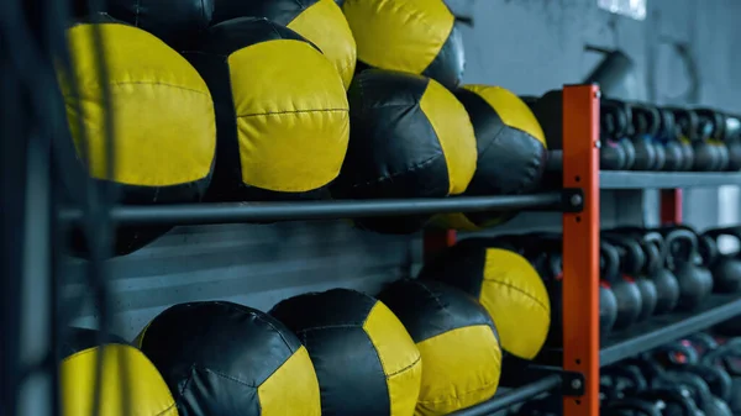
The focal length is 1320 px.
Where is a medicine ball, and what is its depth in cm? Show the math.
Pixel: (140, 124)
Edges: (108, 17), (164, 230)
Span in the image = √((164 - 108)² + (230 - 17)²) = 220 px
Real span ≈ 35.1 cm
Depth = focal length × real span / span in the image = 1320 × 35.1 / 220 = 210.6 cm
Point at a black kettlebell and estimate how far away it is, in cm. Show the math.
Pixel: (620, 287)
Edges: (604, 241), (631, 324)
Span in the image = √((631 - 604)² + (324 - 241)²) = 87 px
Real span ≈ 23.4 cm
Depth = focal length × real span / span in the image = 1320 × 23.4 / 87 = 355.0 cm
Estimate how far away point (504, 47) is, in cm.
406.4
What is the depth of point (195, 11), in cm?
237.5
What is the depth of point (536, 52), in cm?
425.6
